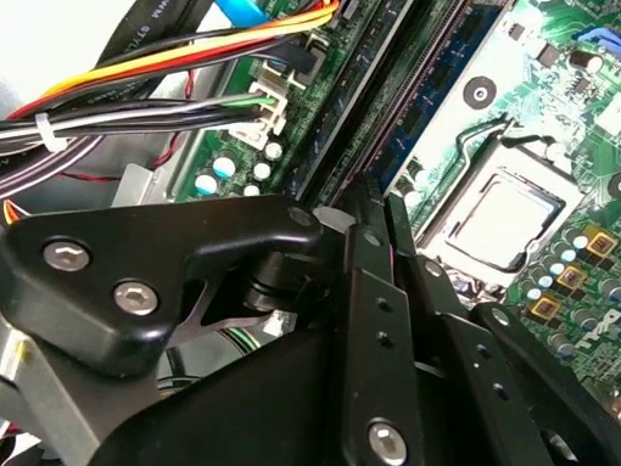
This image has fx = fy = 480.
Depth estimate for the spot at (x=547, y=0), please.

6.1 inches

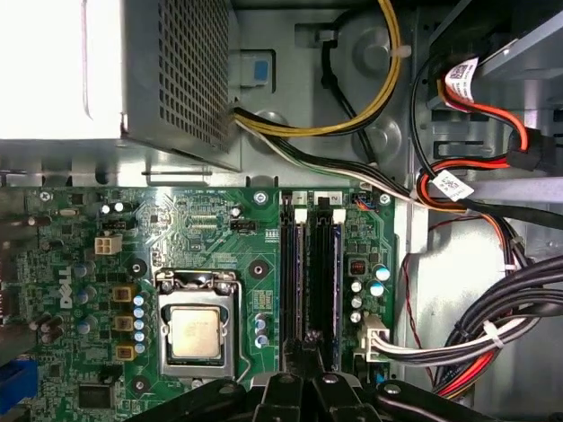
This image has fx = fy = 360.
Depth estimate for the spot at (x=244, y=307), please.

8.5 inches

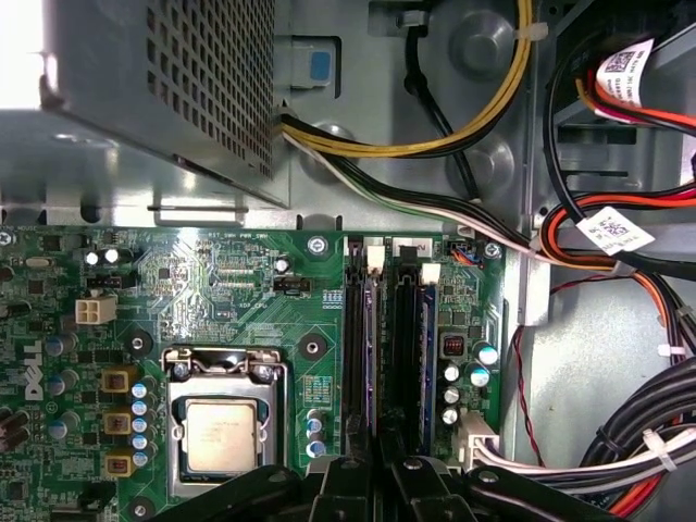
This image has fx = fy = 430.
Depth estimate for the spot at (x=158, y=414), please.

7.2 inches

